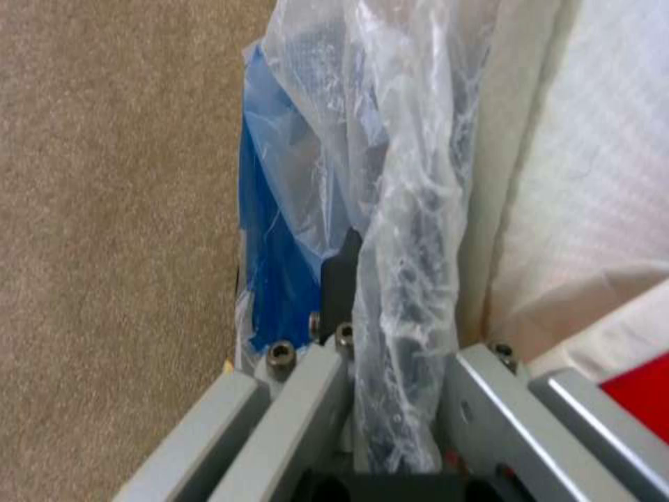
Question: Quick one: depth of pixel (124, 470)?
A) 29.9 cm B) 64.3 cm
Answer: A

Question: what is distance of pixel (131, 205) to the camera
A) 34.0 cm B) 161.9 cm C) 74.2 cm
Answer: A

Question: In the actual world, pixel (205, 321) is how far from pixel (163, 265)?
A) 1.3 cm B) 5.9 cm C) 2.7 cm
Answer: B

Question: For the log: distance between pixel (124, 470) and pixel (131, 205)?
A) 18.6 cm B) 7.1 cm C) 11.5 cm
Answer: A

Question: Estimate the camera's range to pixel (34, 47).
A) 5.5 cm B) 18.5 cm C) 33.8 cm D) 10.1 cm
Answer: C

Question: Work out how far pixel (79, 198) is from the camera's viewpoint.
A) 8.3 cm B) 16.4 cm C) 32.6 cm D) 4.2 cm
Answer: C

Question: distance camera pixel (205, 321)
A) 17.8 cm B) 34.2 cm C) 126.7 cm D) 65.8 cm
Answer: B

